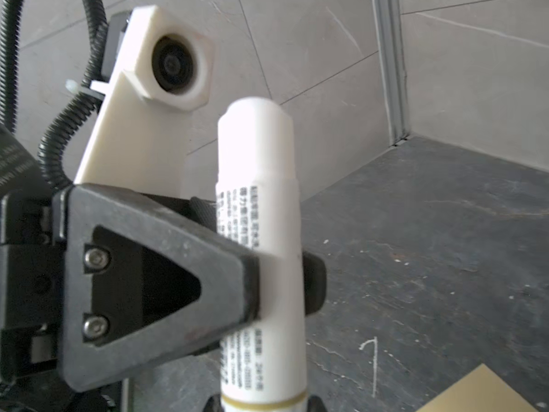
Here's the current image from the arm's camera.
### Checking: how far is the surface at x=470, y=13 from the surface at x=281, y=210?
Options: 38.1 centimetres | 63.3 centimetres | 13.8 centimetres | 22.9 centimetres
63.3 centimetres

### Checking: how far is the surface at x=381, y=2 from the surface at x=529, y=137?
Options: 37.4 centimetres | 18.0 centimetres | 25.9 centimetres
37.4 centimetres

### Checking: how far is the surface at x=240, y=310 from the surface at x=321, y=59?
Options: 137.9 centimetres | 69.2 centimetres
69.2 centimetres

